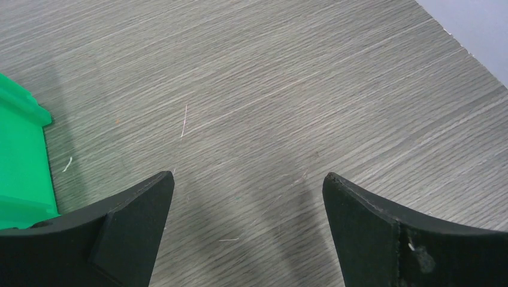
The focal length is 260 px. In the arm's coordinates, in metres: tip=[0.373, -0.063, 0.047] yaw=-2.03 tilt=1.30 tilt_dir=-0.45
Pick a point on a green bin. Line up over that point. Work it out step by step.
Green bin: at (27, 194)
Going straight down, the gripper lands at: (249, 192)
Error right in the picture ≈ -0.127 m
Error up in the picture ≈ -0.008 m
Picture right, in the arm's axes = (cos(yaw), sin(yaw)) = (cos(-2.03), sin(-2.03)) = (-0.443, -0.896)
Picture up, in the arm's axes = (-sin(yaw), cos(yaw)) = (0.896, -0.443)
Move = error right · picture right + error up · picture up = -0.127 · (-0.443, -0.896) + (-0.008) · (0.896, -0.443) = (0.049, 0.117) m
Goal = tip + move = (0.373, -0.063) + (0.049, 0.117) = (0.422, 0.054) m
Length of the move = √(0.049² + 0.117²) = 0.127 m
Lined up before the move (within 0.02 m)? 0.127 ≥ 0.02, so no
